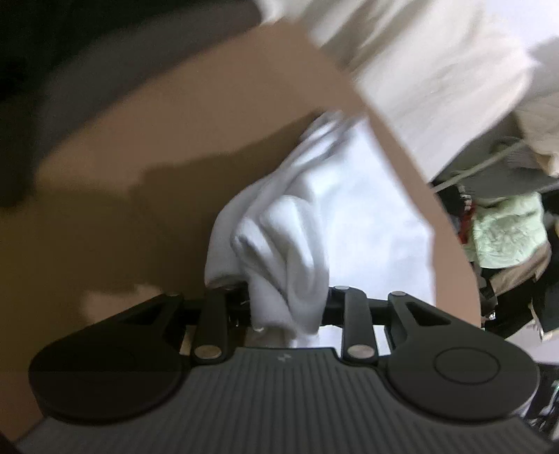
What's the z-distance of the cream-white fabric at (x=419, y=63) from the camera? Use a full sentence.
The cream-white fabric at (x=419, y=63) has a depth from the camera of 0.514 metres.

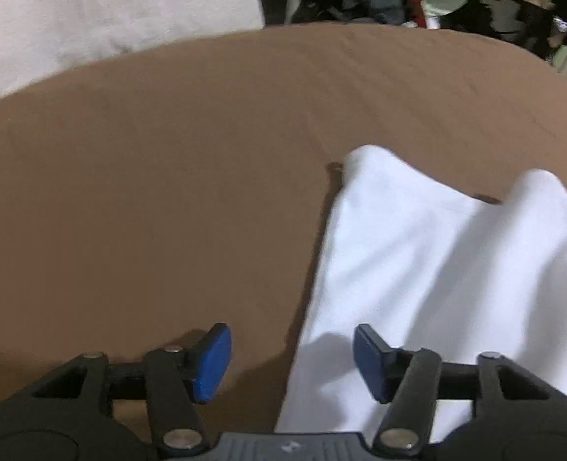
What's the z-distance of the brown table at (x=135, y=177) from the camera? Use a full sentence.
The brown table at (x=135, y=177) has a depth from the camera of 0.212 metres.

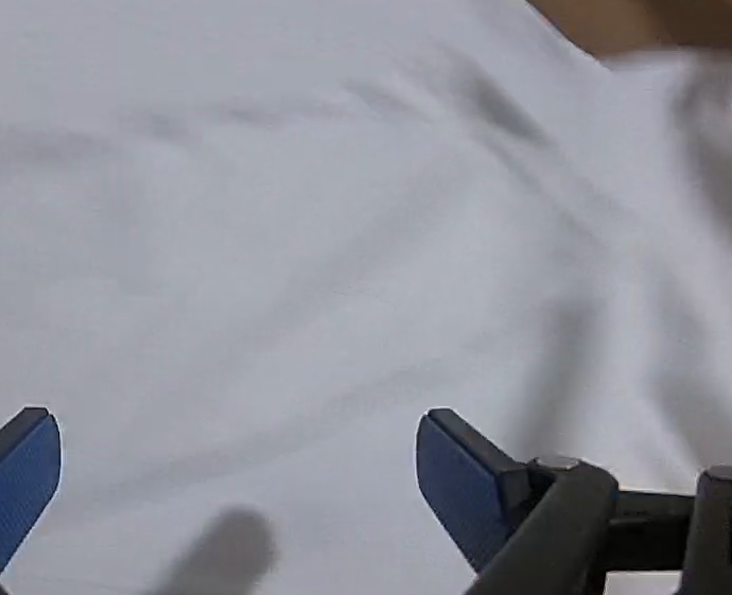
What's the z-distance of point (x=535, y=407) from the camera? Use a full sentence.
Point (x=535, y=407) has a depth from the camera of 0.245 metres.

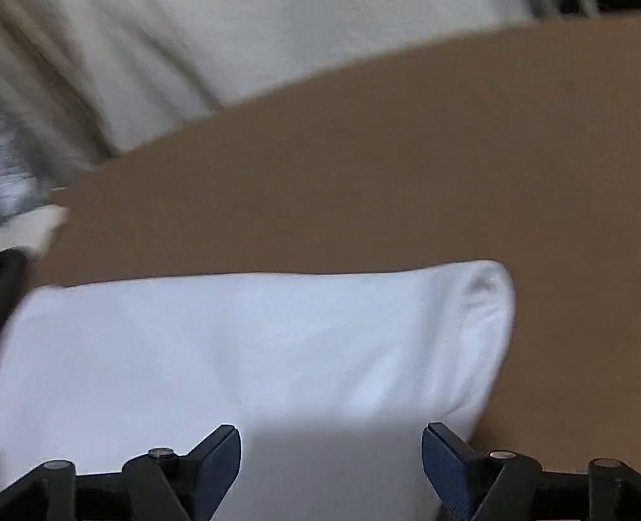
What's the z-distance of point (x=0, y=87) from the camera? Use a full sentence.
Point (x=0, y=87) has a depth from the camera of 1.047 metres.

